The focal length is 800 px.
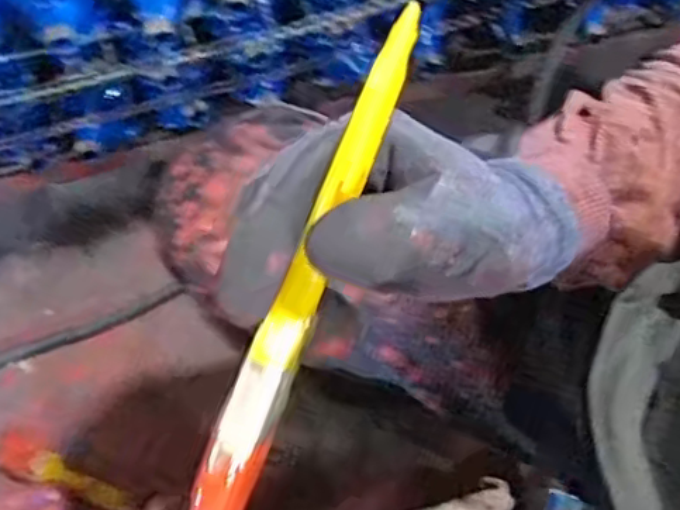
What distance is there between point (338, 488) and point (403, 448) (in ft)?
0.25

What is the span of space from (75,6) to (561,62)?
507 mm

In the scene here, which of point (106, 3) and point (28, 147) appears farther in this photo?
point (28, 147)

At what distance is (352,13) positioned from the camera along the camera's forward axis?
2.378 ft

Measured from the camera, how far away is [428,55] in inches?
32.11

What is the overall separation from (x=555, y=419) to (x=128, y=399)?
0.52m

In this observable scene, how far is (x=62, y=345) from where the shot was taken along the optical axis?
895mm

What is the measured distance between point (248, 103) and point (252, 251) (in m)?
0.62

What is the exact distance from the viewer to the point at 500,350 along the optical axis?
1.669 feet

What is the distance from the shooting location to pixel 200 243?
0.48m

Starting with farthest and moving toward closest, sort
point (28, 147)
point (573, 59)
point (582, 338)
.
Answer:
point (573, 59), point (28, 147), point (582, 338)

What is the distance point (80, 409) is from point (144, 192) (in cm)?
25.9

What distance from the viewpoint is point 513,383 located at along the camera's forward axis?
1.699 feet

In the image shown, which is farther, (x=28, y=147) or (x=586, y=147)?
(x=28, y=147)

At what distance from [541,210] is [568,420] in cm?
24.1

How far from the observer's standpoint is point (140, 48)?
2.303 feet

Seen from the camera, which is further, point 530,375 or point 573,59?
point 573,59

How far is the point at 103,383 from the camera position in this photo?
0.88 meters

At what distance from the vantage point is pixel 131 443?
34.08 inches

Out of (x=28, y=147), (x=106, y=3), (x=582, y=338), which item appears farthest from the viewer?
(x=28, y=147)

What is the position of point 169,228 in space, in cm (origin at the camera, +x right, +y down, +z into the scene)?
(-10.3, -1.6, 48.4)

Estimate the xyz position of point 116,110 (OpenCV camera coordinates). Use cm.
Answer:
(-21.9, -14.1, 78.4)

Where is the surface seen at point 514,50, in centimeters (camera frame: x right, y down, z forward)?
(18.4, -21.6, 84.4)
